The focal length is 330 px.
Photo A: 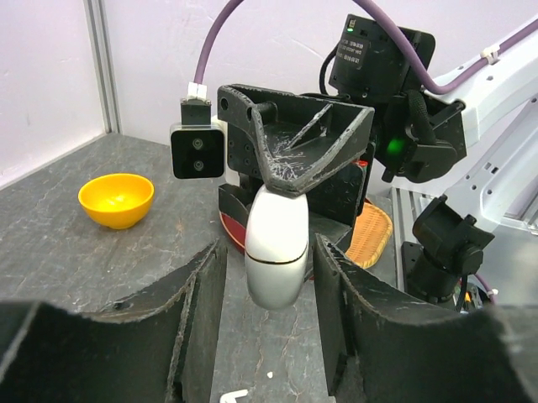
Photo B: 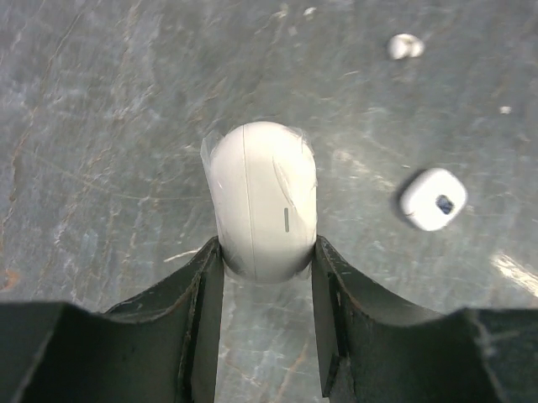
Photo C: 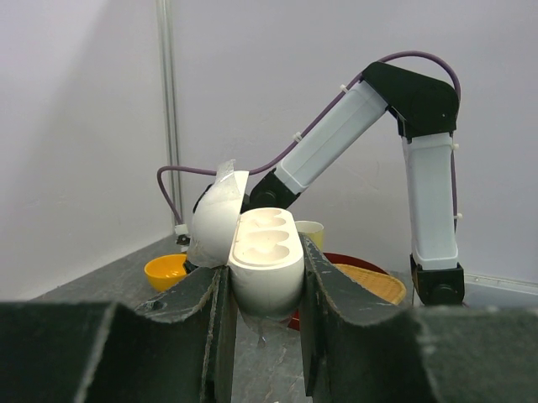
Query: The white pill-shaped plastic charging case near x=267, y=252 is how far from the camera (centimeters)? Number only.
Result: 10.7
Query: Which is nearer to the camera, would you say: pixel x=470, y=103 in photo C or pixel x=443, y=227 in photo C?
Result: pixel x=443, y=227 in photo C
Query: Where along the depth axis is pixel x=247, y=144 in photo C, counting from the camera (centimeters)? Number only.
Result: 92.8
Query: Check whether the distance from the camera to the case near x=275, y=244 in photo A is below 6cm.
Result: No.
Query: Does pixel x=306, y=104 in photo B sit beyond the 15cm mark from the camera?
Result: Yes.
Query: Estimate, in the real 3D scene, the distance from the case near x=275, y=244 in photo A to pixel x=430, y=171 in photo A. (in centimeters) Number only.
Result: 22.9
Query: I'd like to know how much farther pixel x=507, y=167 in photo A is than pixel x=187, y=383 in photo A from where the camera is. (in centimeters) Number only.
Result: 29.8
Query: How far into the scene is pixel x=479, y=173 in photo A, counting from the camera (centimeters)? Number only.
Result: 40.3
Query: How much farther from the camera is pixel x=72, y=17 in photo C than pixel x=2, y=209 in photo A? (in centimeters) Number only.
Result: 16.2
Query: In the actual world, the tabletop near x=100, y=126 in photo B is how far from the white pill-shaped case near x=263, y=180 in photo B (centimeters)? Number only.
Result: 22.8
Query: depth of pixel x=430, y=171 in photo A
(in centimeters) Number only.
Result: 29.0
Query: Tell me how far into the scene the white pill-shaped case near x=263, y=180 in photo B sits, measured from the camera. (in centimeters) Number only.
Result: 11.7
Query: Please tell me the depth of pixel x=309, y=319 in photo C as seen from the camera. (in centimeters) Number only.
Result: 9.0
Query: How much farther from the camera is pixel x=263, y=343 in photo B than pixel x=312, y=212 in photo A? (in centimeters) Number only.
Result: 8.7
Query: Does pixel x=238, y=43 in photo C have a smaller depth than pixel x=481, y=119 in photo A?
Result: No.
